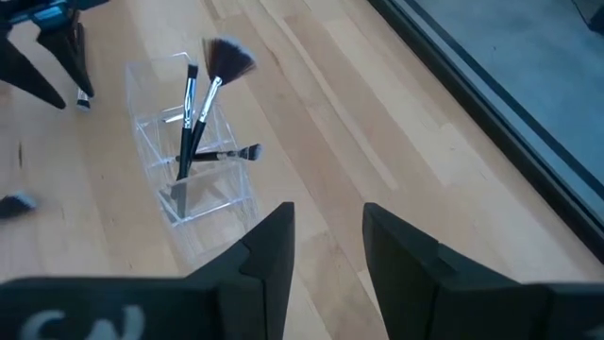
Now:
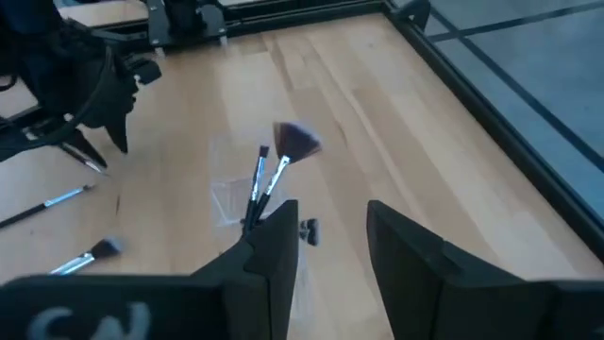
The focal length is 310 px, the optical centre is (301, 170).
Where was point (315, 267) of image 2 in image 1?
[261, 194]
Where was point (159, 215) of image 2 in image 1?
[77, 162]
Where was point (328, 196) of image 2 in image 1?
[268, 124]
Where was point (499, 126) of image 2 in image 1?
[427, 45]
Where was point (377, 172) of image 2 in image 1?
[314, 97]
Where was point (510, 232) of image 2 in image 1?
[439, 142]
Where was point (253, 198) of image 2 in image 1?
[186, 127]
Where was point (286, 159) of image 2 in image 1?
[218, 79]
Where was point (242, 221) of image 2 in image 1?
[177, 158]
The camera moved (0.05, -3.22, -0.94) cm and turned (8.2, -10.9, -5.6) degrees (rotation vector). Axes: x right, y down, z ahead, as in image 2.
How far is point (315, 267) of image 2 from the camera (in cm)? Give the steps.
In image 1: (261, 194)
Lens distortion: small
Without the rotation = (261, 194) rotated by (-8.2, 10.9, 5.6) degrees = (316, 238)
Disparity in y = 238 - 267 = -29 px
Pixels from centre = 238 - 170 = 68 px
Depth = (focal length * move down - pixels from centre * move ahead) / disparity = (310 * (-3.22) - 68 * (-0.94)) / (-29) = (-998.2 - (-63.92)) / (-29) = -934.28 / (-29) = 32.2 cm
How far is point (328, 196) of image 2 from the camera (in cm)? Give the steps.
In image 1: (268, 124)
Lens distortion: small
Without the rotation = (268, 124) rotated by (-8.2, 10.9, 5.6) degrees = (330, 169)
Disparity in y = 169 - 196 = -27 px
Pixels from centre = 169 - 170 = -1 px
Depth = (focal length * move down - pixels from centre * move ahead) / disparity = (310 * (-3.22) - (-1) * (-0.94)) / (-27) = (-998.2 - 0.94) / (-27) = -999.14 / (-27) = 37.0 cm
